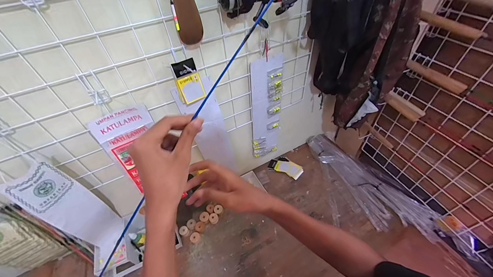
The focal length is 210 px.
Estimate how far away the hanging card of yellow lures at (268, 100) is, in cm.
70.4
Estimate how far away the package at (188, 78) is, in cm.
48.5
